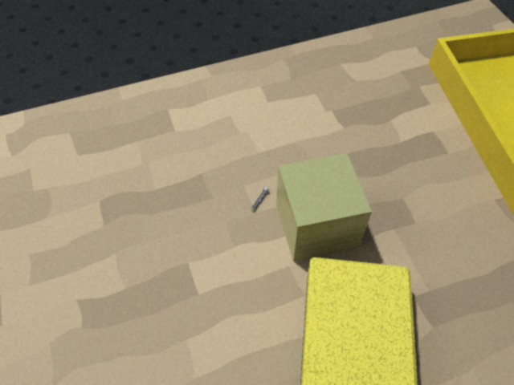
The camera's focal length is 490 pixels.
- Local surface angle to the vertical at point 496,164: 0 deg
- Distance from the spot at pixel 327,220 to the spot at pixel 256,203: 7.2 cm
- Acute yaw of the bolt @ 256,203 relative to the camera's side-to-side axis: 59 deg
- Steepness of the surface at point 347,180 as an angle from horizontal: 0 deg
